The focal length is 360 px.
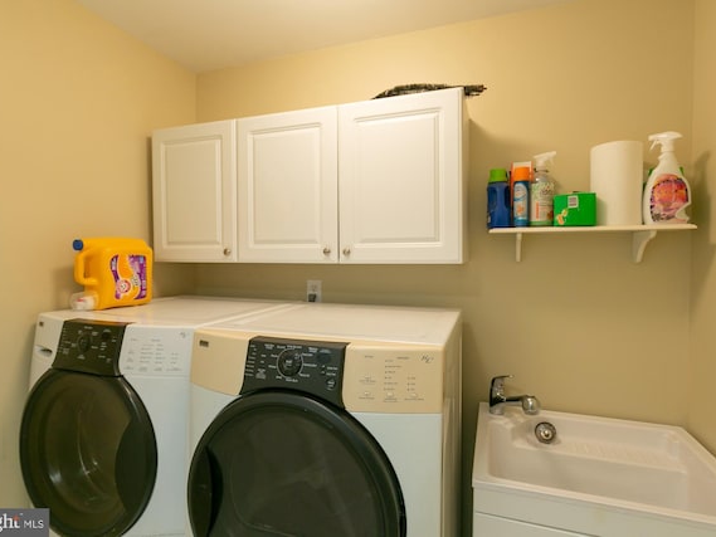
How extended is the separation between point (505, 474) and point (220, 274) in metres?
1.79

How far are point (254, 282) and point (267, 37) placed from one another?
1.29m

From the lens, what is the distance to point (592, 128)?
149 cm

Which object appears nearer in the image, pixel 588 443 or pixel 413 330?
pixel 413 330

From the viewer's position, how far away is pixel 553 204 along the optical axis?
1.38 m

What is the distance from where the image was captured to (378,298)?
1.83 metres

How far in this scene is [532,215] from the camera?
55.3 inches

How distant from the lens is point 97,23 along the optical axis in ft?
5.52

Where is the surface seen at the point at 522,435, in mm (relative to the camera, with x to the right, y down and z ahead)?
(693, 702, 1477)

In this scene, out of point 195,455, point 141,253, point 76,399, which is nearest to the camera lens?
point 195,455

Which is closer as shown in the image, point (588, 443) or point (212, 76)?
point (588, 443)

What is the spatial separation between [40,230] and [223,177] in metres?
0.75

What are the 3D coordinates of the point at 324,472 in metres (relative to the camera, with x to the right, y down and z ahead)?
(-0.09, 0.56, 0.98)

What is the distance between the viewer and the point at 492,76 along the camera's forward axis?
1.62 m

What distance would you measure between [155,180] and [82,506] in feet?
4.73

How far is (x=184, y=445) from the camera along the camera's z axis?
1160 millimetres

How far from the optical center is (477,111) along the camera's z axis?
1644 mm

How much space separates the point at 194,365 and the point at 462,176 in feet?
3.85

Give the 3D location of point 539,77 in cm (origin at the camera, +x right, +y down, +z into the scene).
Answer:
(80, -85, 156)

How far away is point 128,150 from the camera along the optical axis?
1841 mm

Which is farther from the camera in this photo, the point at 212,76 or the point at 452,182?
the point at 212,76

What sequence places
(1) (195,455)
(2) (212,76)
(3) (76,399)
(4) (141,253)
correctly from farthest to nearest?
(2) (212,76) > (4) (141,253) > (3) (76,399) > (1) (195,455)

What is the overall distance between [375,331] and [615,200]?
3.35 feet
